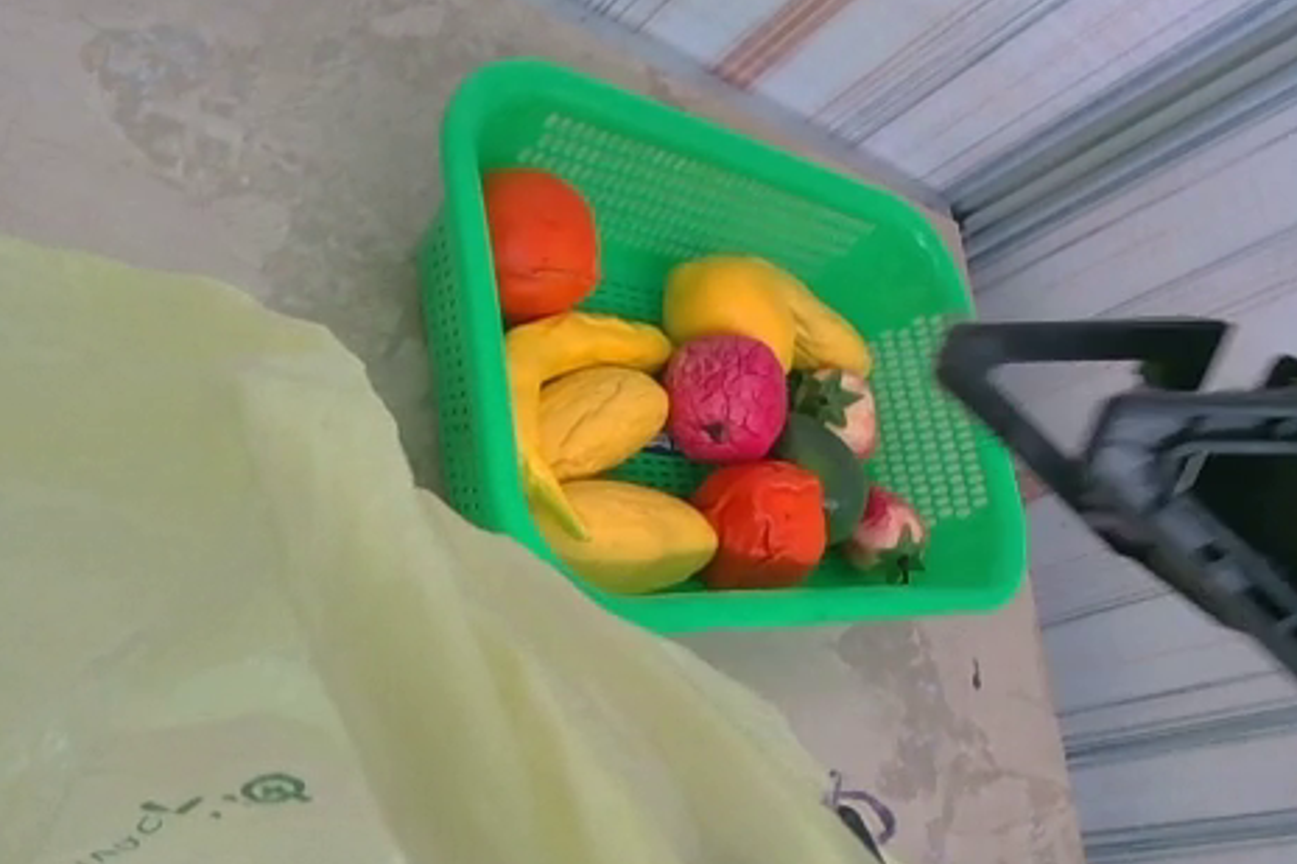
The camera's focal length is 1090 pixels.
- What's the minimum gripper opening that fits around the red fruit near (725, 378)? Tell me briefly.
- Best guess: 6.3 centimetres.
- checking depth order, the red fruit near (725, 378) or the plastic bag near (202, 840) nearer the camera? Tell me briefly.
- It's the plastic bag.
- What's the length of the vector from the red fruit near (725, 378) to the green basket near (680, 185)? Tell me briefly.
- ~10.8 centimetres
